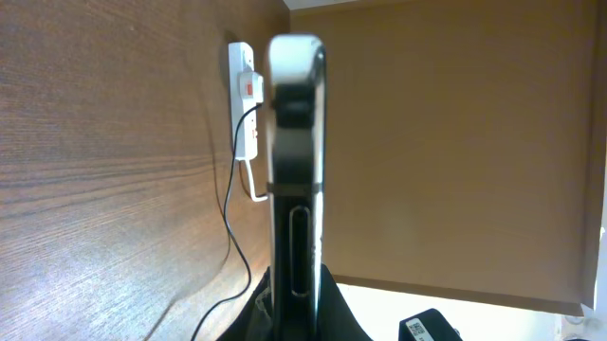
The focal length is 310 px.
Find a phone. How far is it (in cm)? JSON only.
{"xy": [296, 51], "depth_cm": 5.4}
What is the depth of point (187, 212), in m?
0.418
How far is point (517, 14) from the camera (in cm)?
74.0
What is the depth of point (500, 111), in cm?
76.0
